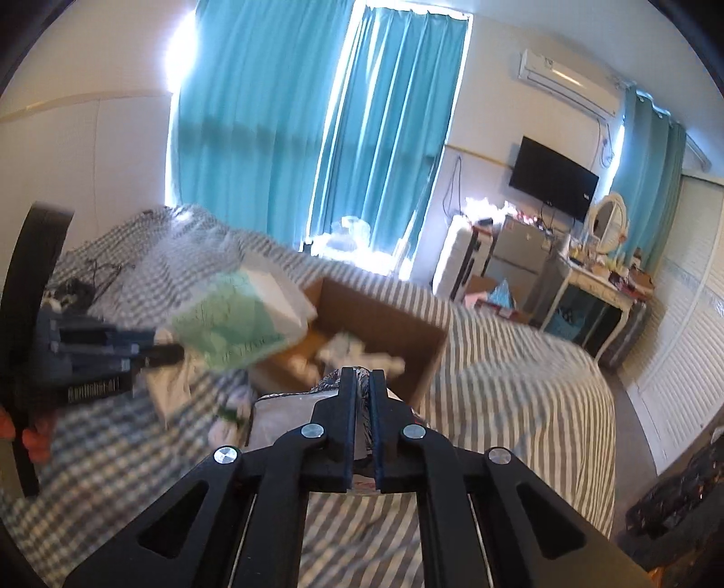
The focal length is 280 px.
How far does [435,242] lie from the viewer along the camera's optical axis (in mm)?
2214

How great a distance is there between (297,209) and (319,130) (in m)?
0.66

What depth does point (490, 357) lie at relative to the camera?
520mm

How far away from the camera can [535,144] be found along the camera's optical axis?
1.51 m

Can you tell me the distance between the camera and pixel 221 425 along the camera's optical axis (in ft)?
0.97

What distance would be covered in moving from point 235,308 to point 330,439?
0.15 m

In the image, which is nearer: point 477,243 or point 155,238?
point 155,238

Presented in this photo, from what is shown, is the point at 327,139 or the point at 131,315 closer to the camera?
the point at 131,315

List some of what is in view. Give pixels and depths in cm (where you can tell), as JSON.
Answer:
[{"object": "patterned tissue pack", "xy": [290, 421]}, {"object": "open cardboard box", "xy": [407, 335], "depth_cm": 43.0}, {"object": "dresser", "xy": [602, 290]}]

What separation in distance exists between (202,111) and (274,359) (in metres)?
1.24

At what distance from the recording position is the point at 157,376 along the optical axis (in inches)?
6.71

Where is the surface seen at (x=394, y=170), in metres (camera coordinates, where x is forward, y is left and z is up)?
(2.094, -0.269, 1.094)

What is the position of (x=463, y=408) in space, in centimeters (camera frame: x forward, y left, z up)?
(38.9, -15.7, -16.0)

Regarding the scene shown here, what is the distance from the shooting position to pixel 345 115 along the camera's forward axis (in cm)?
193.9

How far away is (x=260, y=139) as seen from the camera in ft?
4.29

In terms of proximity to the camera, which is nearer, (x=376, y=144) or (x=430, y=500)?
(x=430, y=500)

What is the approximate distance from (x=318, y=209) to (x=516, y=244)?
1.63 m

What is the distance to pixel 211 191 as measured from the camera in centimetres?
117.4
